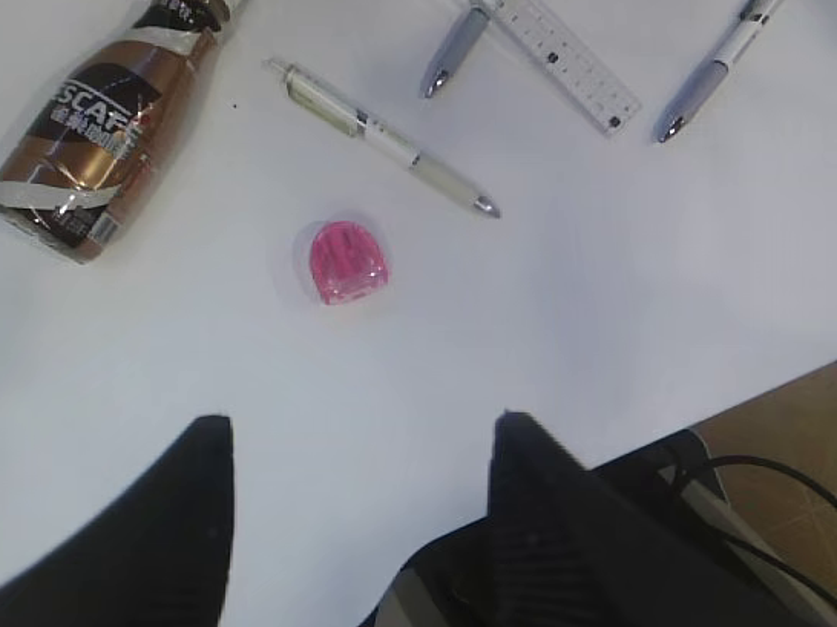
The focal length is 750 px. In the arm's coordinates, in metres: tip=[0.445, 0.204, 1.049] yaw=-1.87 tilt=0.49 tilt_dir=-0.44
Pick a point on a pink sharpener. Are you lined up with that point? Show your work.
Pink sharpener: at (347, 262)
Going straight down, the gripper lands at: (314, 392)
Gap right in the picture: about 0.015 m
Gap up in the picture: about 0.066 m
Picture right, in the arm's axes = (cos(yaw), sin(yaw)) = (cos(-1.87), sin(-1.87)) = (-0.295, -0.956)
Picture up, in the arm's axes = (-sin(yaw), cos(yaw)) = (0.956, -0.295)
Move = gap right * picture right + gap up * picture up = 0.015 * (-0.295, -0.956) + 0.066 * (0.956, -0.295) = (0.059, -0.034) m
Goal = tip + move = (0.445, 0.204) + (0.059, -0.034) = (0.504, 0.170) m
Length of the move = sqrt(0.059^2 + (-0.034)^2) = 0.068 m
Lined up (within 0.02 m)? 0.068 >= 0.02, so no
